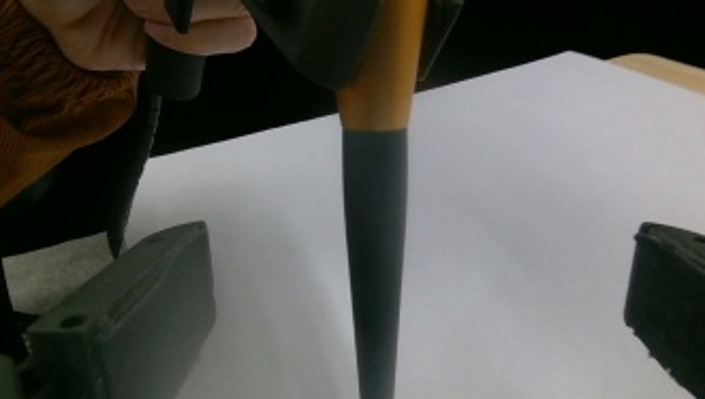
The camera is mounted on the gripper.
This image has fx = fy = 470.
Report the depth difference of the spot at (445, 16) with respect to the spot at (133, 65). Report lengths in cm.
Approximately -9.7cm
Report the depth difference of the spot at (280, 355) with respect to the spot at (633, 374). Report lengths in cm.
Approximately 4.8cm
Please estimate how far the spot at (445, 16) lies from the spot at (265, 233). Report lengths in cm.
Approximately 24.8cm
